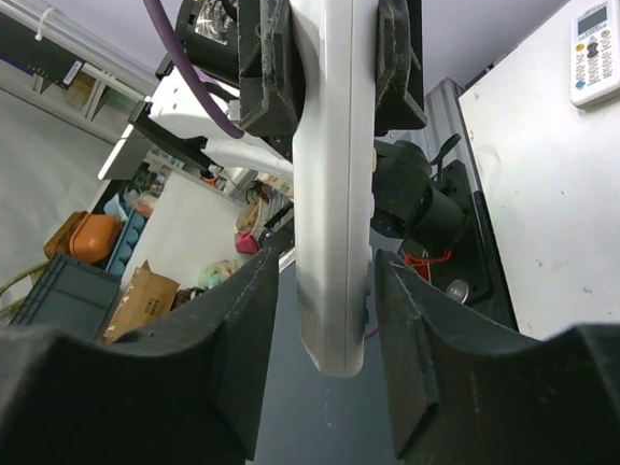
> L/R offset to the white remote control seen at (597, 57) from the tips? Report lengths in cm.
26.0 centimeters to the right.
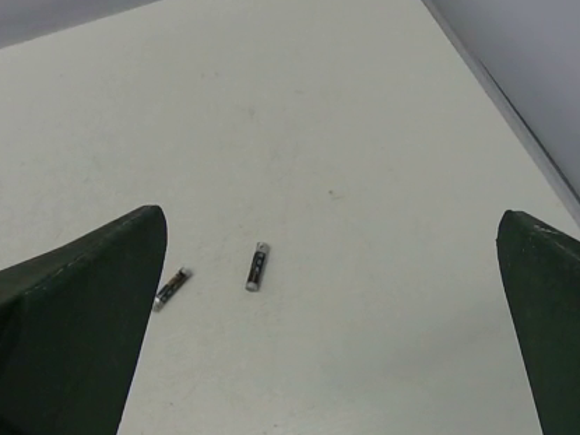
> L/R offset to the battery seen at (263, 249) from the tips? Report lengths in cm.
6.2 centimeters to the left.
